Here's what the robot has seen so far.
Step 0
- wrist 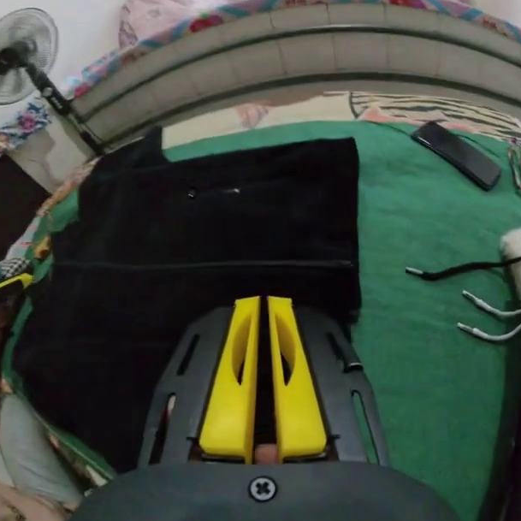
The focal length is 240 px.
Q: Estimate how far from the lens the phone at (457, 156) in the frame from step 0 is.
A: About 407 mm.
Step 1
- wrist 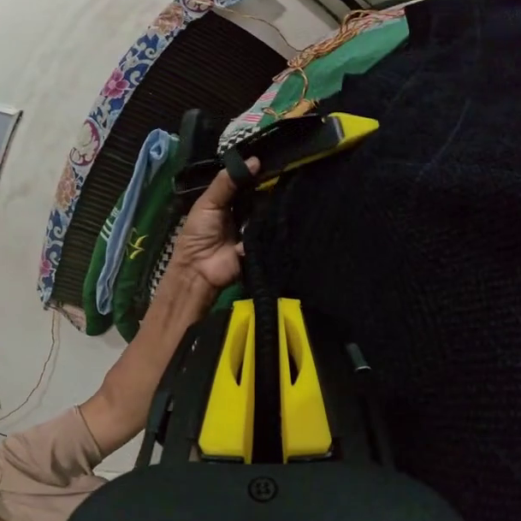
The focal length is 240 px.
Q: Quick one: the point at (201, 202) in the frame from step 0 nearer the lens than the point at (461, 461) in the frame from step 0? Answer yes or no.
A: No.
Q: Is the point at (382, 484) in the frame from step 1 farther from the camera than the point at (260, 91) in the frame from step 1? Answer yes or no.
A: No.
